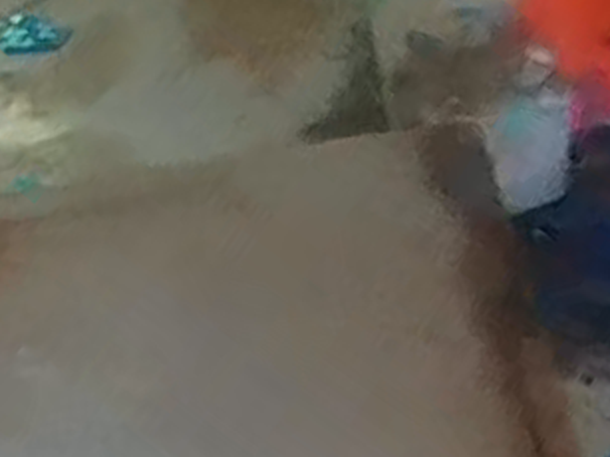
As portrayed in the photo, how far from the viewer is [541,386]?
0.66 meters

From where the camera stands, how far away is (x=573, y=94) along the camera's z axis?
164.8 cm

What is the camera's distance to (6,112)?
207.1cm

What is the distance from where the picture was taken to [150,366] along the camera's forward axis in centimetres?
69.7

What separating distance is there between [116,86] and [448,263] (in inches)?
60.04

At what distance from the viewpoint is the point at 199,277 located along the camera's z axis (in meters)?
0.73

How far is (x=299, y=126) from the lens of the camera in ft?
6.41

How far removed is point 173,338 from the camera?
0.71 meters

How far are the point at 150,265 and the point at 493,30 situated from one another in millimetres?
987

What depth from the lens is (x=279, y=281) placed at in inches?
28.08

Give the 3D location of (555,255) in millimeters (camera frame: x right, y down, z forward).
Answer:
(374, 40, 1721)

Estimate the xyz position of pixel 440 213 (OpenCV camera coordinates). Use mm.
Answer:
(86, -10, 735)

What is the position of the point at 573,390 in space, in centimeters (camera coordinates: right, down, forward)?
(35.6, 21.4, 153.5)

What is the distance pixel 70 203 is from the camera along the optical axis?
791 millimetres

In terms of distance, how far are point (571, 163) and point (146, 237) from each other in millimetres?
1088
